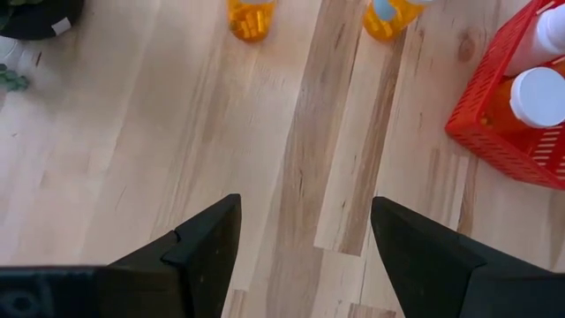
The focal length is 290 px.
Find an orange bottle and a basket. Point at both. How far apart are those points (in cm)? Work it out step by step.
Orange bottle: pixel (252, 25), depth ≈ 24.4 cm
Basket: pixel (534, 164), depth ≈ 22.4 cm
Gap across the image ≈ 25.5 cm
Depth gap = 24.4 − 22.4 = 2.0 cm
Distance = √(gap across the image² + depth gap²) = √(25.5² + 2.0²) = 25.6 cm
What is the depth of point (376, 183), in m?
0.257
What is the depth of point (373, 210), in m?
0.106
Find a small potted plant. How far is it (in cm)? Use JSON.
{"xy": [33, 18], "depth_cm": 18.9}
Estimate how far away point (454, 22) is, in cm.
28.4
